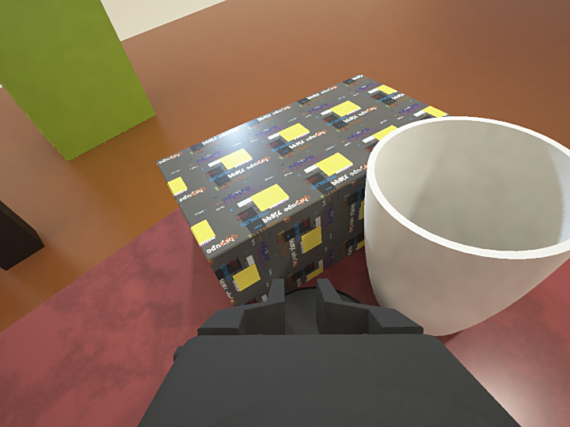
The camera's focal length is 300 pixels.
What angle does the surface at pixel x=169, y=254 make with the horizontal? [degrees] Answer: 0
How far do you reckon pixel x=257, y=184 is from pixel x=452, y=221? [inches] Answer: 5.8
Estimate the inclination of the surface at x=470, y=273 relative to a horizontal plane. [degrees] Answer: 89
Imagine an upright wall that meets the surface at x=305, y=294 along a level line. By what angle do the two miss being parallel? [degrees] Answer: 89
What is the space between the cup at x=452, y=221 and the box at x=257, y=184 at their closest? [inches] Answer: 0.2
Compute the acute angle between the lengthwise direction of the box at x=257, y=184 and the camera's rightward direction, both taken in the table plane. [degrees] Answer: 32
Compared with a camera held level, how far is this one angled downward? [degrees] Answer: 48
